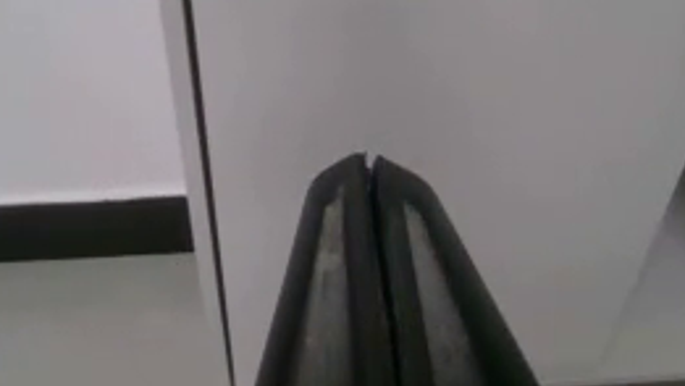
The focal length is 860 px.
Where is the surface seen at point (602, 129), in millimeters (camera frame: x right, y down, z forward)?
(115, -28, 390)

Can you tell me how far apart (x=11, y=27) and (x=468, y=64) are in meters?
0.371

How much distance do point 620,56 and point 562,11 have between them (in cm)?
3.7

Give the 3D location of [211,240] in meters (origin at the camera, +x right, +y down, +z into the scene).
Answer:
(-0.064, 0.022, 0.405)

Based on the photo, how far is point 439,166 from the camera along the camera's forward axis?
0.394 m

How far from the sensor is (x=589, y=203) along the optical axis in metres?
0.425

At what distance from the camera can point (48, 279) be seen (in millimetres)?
721

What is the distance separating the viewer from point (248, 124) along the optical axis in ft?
1.191

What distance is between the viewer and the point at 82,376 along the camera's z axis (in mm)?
665

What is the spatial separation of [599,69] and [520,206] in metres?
0.082

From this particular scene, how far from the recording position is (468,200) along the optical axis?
16.22 inches

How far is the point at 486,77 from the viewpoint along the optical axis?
0.362 m

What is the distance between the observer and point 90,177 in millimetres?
680

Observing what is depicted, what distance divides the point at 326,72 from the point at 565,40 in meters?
0.098

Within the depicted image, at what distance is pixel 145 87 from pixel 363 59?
0.324m

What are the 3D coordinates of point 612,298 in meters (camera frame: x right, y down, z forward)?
(0.149, 0.059, 0.481)

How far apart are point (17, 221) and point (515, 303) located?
430 millimetres

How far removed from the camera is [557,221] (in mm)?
431
